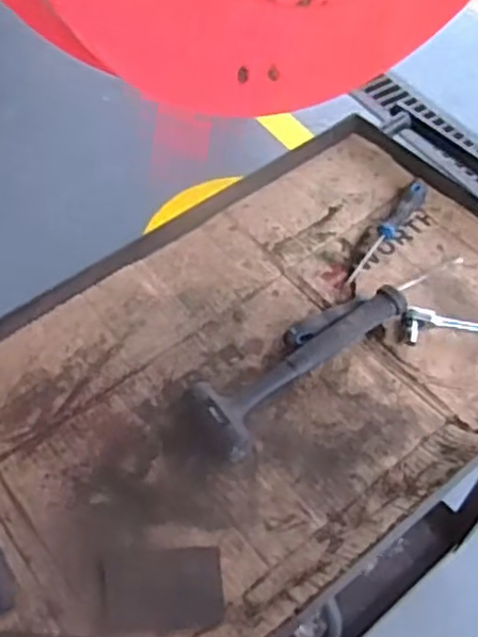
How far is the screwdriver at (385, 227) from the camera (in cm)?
91.9
